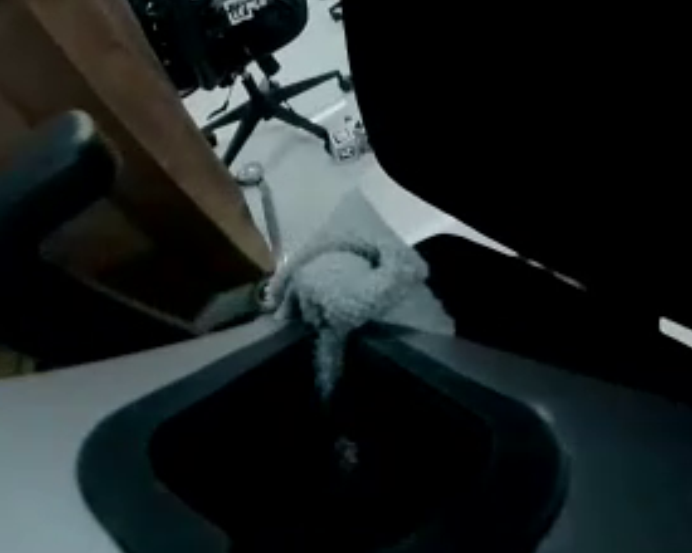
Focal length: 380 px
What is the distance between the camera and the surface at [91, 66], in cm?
37.9 centimeters
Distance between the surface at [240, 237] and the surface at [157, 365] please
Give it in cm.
65.3 centimeters
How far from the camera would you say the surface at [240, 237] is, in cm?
71.1 centimeters
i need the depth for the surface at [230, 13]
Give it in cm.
78.8 centimeters
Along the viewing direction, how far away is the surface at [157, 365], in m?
0.083 meters
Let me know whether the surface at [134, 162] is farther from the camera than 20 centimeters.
yes
